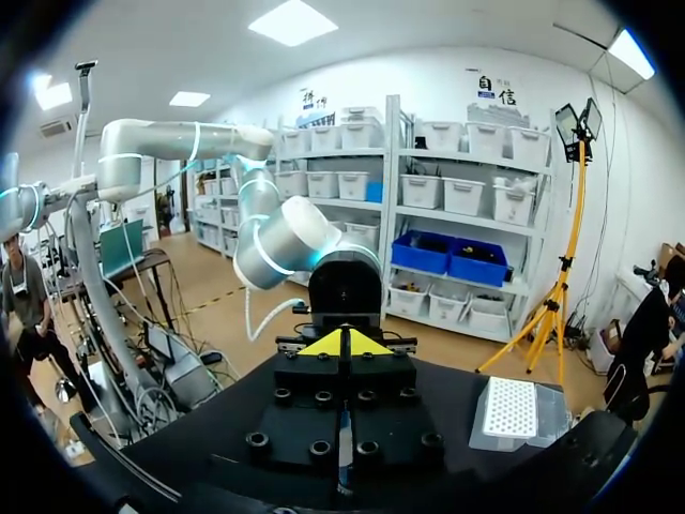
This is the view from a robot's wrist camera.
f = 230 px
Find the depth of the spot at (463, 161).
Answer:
1437 mm
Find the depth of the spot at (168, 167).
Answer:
4367 mm
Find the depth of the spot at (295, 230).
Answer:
317 mm
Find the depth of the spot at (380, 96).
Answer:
1877 mm
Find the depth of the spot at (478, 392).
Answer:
334 mm
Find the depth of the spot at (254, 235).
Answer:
344 mm
